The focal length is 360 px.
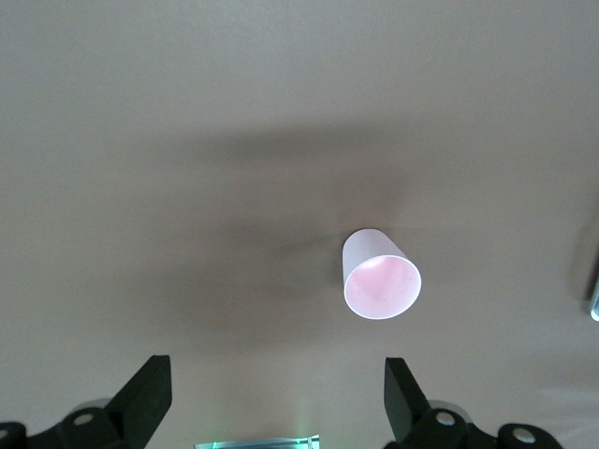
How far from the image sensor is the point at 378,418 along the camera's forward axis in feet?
1.82

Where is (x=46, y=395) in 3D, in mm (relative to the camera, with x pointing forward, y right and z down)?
(498, -354, 231)

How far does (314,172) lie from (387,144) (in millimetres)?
81

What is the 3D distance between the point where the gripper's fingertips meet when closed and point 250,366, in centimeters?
35.8

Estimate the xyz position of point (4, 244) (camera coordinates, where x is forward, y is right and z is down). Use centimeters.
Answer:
(39.9, -33.1, 1.8)

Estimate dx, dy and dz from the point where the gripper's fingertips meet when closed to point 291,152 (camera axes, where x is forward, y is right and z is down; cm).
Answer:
(20.9, -0.1, -14.1)

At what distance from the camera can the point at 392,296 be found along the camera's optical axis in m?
0.38

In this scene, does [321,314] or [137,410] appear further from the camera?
[321,314]

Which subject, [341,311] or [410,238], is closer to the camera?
[410,238]

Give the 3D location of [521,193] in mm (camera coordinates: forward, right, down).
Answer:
(406, 248, -40)

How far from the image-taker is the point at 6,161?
0.36 metres

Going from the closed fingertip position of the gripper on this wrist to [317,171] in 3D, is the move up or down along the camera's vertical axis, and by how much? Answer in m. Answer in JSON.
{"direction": "up", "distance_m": 0.122}

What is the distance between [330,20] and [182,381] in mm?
477

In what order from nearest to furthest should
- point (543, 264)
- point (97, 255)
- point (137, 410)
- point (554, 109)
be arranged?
point (137, 410) < point (554, 109) < point (97, 255) < point (543, 264)

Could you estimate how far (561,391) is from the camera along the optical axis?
55.0 centimetres

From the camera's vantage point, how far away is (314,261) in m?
0.43

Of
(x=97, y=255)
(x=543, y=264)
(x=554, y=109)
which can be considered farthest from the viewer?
(x=543, y=264)

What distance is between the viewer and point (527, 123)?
1.223 feet

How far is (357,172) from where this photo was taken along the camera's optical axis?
0.39 m

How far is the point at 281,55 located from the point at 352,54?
2.61 inches

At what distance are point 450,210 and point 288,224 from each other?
184 mm

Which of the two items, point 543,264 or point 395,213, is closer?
point 395,213

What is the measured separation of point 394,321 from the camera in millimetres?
475

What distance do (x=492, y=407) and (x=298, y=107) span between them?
1.763 ft

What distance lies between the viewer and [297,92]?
34.9cm

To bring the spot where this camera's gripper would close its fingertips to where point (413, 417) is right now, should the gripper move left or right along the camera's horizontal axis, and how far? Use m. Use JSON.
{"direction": "right", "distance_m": 0.045}

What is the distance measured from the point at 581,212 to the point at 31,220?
2.039 ft
